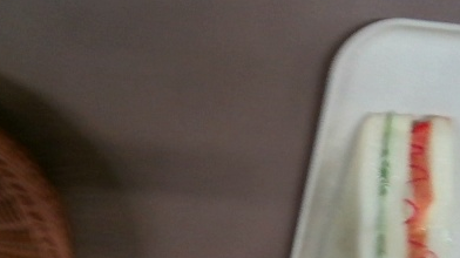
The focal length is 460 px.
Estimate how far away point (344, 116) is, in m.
0.284
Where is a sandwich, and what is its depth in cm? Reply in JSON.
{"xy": [397, 237], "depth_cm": 25.9}
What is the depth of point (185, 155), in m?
0.323
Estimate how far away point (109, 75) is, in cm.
30.8
